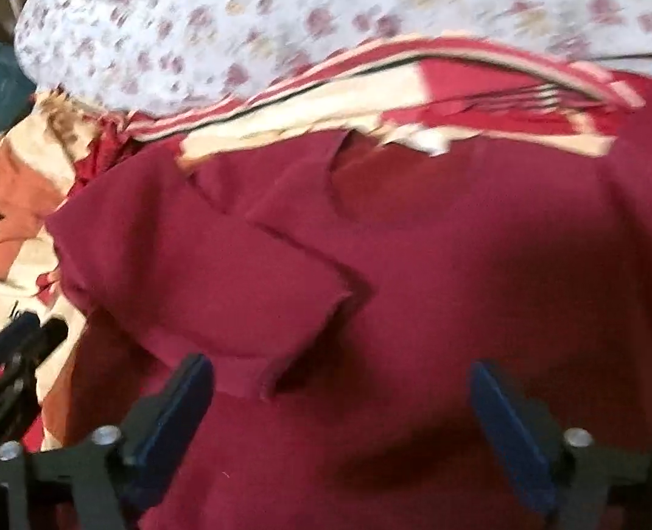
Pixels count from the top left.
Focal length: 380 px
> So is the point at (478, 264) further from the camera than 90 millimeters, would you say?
yes
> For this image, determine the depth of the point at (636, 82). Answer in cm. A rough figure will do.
~19 centimeters
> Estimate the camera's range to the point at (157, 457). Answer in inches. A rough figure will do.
~3 inches
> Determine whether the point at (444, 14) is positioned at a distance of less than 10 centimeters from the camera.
no
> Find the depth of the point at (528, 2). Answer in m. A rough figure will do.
~0.21 meters
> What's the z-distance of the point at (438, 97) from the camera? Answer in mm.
~271 millimeters
